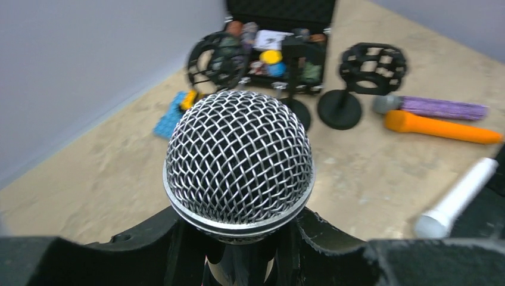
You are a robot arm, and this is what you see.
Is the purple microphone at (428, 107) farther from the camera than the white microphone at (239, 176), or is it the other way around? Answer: The purple microphone.
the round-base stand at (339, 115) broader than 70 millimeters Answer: Yes.
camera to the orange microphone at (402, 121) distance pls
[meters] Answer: 0.540 meters.
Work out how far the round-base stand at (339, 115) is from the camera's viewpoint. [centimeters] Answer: 58.8 centimeters.
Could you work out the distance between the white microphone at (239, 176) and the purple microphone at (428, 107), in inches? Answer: 24.7 inches.
